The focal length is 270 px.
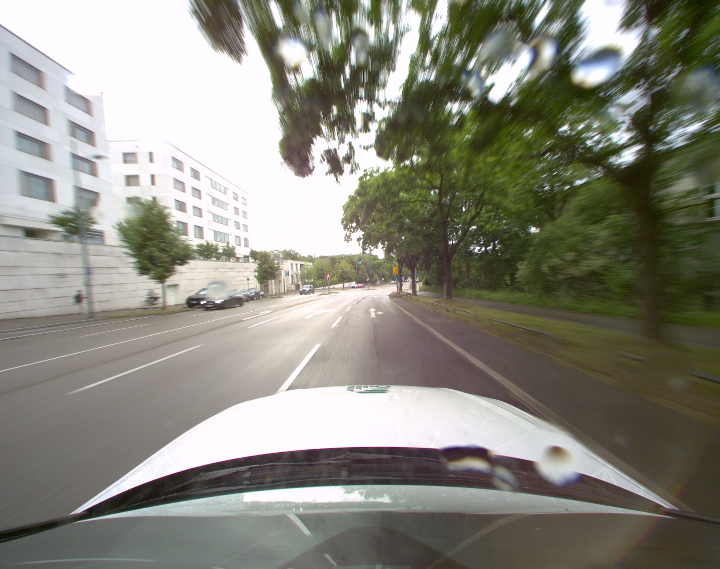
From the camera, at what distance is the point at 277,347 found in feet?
22.4

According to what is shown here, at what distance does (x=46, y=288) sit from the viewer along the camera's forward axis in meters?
18.1

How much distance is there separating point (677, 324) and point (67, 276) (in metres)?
32.6

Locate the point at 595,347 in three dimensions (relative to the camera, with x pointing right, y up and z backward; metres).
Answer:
(4.18, -1.15, -4.88)

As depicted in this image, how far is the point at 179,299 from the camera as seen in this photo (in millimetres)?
30907

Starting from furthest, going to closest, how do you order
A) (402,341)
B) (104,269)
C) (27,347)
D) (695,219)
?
(104,269), (695,219), (27,347), (402,341)

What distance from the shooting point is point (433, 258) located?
3749 cm

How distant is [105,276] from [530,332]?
2988 centimetres

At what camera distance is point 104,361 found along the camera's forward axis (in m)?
6.12

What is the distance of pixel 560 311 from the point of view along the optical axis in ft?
38.0

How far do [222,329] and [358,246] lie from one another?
22.7 metres

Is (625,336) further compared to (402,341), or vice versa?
(402,341)

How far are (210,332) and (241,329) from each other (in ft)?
3.41

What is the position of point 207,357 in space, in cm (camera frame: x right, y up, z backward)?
(-360, -168, -617)

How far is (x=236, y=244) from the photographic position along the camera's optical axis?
55.5 m

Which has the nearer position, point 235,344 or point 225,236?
point 235,344

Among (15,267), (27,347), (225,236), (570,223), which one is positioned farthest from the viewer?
(225,236)

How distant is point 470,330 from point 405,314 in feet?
19.0

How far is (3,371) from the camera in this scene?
5.74m

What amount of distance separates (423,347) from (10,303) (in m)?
24.8

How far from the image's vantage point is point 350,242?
28.5 metres

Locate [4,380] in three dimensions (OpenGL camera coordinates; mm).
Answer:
(-6588, -1756, -4925)

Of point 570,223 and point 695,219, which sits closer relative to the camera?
point 570,223
